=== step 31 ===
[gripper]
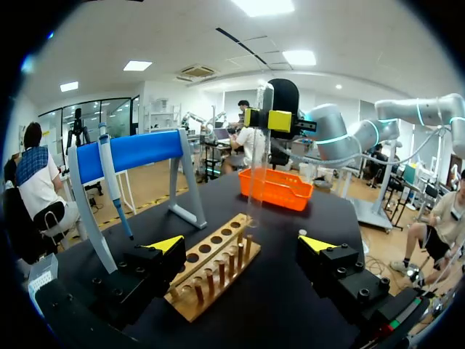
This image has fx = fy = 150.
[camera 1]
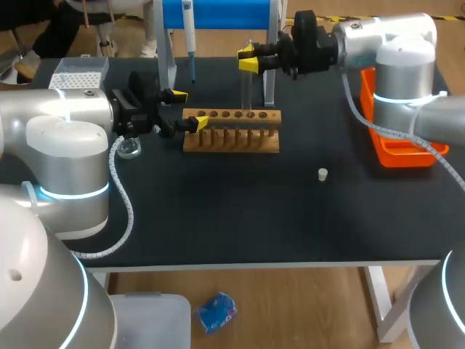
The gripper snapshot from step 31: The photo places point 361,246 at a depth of 0.34m.
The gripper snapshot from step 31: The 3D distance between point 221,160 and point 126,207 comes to 1.93m.
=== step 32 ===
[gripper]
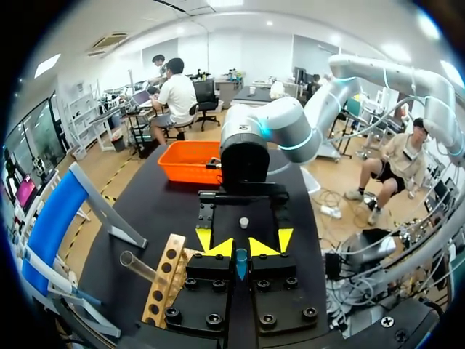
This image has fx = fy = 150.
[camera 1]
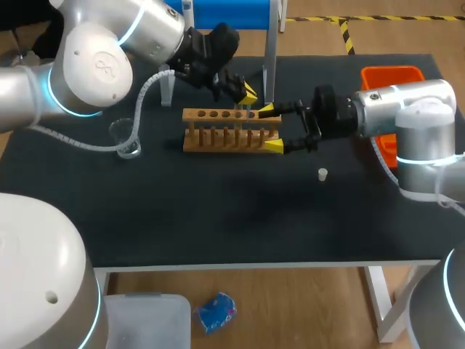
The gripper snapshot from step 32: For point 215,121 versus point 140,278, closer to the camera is point 140,278.
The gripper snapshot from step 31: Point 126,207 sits 1.74m from the camera.
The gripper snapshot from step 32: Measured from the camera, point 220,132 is 2.59m away.
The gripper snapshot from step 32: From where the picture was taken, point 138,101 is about 1.60m away.
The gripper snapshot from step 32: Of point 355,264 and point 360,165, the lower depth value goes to point 355,264.
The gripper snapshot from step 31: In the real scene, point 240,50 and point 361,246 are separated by 3.36m, point to point.
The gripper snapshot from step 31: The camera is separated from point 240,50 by 2.20m.
